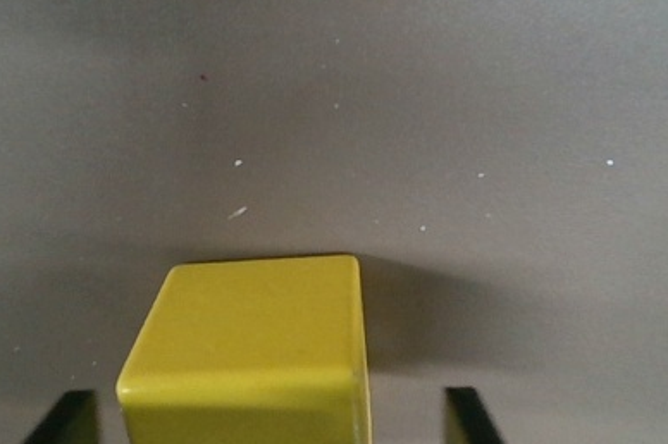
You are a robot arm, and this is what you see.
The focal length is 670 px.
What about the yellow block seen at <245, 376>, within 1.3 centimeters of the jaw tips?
no
